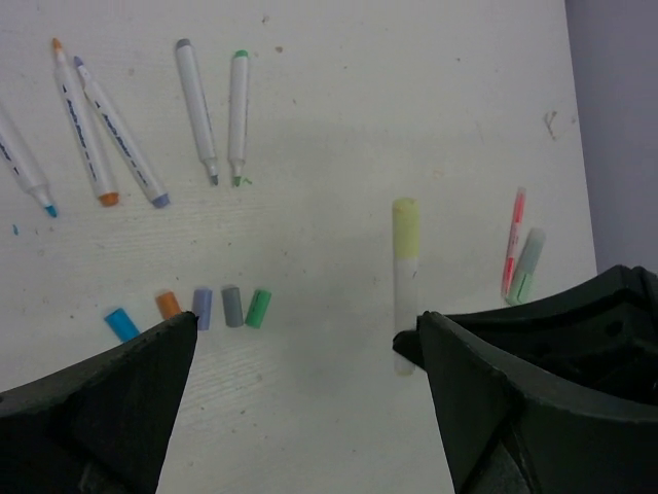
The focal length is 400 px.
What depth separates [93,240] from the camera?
0.892 ft

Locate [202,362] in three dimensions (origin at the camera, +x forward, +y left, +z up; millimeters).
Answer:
(307, 103, -87)

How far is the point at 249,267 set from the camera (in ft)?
1.089

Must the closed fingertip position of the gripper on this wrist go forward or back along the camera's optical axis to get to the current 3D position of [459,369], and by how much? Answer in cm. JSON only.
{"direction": "back", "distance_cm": 4.3}

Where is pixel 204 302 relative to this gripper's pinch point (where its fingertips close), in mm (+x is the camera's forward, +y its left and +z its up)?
(156, 92, -15)

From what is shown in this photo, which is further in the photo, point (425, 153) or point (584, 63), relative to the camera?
point (584, 63)

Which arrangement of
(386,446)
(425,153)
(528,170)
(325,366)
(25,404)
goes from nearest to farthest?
(25,404) < (325,366) < (386,446) < (425,153) < (528,170)

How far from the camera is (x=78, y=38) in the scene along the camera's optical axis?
0.272 metres

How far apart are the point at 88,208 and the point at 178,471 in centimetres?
20.1

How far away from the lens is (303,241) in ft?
1.183

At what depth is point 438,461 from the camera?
0.438 meters

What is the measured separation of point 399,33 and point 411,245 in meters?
0.333

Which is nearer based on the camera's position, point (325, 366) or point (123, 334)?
point (123, 334)

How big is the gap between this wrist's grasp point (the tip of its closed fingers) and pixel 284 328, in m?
0.205

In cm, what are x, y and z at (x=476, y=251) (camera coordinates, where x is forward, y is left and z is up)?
(48.9, -17.2, -0.2)

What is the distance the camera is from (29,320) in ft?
0.823

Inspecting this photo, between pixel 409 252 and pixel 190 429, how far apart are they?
0.723 ft

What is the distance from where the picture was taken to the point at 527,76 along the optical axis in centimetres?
57.3

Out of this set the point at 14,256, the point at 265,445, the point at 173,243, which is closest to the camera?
the point at 14,256

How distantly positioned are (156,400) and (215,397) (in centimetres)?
21.8

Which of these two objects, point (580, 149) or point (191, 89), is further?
point (580, 149)

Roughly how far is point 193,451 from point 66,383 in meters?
0.258

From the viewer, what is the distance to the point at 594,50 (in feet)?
2.189

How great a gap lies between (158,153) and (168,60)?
7.4cm

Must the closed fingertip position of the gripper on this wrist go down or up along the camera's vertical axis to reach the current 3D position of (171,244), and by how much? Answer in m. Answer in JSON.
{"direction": "up", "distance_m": 0.029}

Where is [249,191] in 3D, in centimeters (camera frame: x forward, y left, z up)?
(33.5, 7.2, 4.8)

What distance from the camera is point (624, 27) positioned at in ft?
2.073
